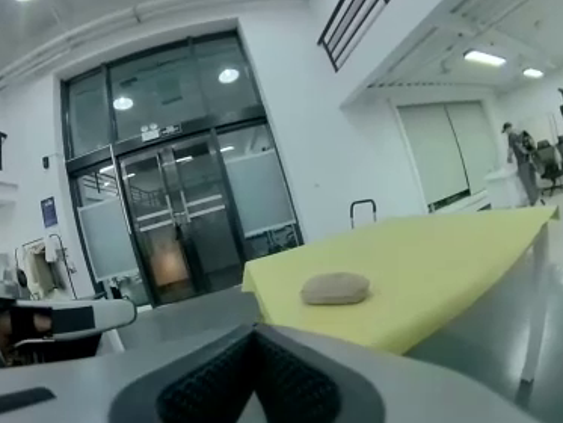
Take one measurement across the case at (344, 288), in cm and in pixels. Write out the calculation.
Physical size: about 15.2 cm
Edge pixels: (302, 288), (369, 288)
Apparent size = 369 - 302 = 67 px
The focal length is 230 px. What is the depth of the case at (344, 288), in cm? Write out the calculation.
Distance from the camera = focal length * physical size / apparent size = 230 * 15.2 / 67 = 52.2 cm
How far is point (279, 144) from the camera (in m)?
3.388
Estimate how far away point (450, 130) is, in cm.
368.9
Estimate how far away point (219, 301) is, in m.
3.006
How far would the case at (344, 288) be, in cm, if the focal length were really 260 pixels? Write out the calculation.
Distance from the camera = focal length * physical size / apparent size = 260 * 15.2 / 67 = 59.0 cm
